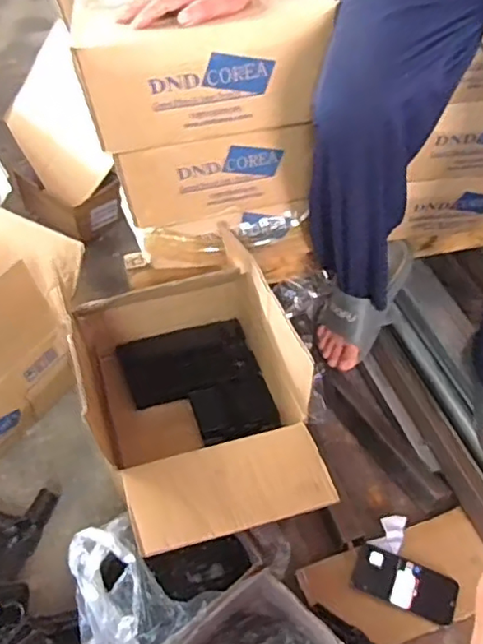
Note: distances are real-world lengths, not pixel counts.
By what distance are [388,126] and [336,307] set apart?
0.406 m

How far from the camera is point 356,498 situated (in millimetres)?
904

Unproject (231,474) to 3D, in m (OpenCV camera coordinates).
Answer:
(-0.013, 0.201, 0.761)

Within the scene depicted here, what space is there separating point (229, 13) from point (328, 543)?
71.9 cm

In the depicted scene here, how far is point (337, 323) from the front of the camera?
1022 millimetres

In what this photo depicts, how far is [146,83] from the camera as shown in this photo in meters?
0.752

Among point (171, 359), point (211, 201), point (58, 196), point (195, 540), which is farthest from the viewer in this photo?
point (58, 196)

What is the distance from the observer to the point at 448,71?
71.8 centimetres

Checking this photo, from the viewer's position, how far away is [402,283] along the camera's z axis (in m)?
1.069

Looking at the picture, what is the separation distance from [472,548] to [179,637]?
0.444 metres

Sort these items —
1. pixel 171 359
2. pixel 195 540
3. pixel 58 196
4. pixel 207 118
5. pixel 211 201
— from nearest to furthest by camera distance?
pixel 195 540, pixel 207 118, pixel 211 201, pixel 171 359, pixel 58 196

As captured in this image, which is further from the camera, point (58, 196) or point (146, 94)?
point (58, 196)

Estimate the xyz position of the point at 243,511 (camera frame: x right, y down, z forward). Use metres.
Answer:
(0.003, 0.239, 0.725)

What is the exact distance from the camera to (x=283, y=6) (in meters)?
0.753

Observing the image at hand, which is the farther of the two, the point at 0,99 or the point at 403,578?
the point at 0,99

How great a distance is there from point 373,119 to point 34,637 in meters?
0.694

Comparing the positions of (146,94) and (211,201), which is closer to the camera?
(146,94)

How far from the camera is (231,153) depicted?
85.2 cm

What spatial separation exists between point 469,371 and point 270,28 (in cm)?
59.3

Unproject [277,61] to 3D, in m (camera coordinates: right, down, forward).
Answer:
(0.044, -0.312, 0.741)

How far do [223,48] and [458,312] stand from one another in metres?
0.612

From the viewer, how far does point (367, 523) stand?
0.866 m

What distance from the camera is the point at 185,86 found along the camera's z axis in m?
0.749
